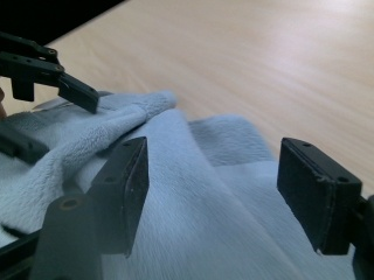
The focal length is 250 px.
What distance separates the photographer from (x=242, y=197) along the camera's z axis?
19.0 cm

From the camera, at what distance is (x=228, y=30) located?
0.35 m

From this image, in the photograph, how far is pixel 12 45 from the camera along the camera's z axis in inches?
8.99

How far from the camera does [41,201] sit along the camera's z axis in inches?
7.14

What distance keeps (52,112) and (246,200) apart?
21.3 centimetres

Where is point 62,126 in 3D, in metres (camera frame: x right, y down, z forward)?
(-0.122, -0.013, 0.250)

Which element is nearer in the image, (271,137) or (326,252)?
(326,252)

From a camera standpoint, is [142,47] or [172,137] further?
[142,47]

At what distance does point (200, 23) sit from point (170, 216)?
0.990 ft

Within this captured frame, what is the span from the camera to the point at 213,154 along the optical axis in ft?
0.73

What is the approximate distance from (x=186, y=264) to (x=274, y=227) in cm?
6.5

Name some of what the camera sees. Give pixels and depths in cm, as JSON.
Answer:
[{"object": "towel", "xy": [195, 193], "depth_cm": 19.0}]

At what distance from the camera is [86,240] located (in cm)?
5.2

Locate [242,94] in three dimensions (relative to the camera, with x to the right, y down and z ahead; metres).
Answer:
(0.059, -0.049, 0.267)

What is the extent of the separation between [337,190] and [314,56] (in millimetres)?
255

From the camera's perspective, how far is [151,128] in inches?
9.45

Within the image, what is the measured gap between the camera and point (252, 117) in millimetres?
244

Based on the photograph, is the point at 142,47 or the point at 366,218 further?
the point at 142,47
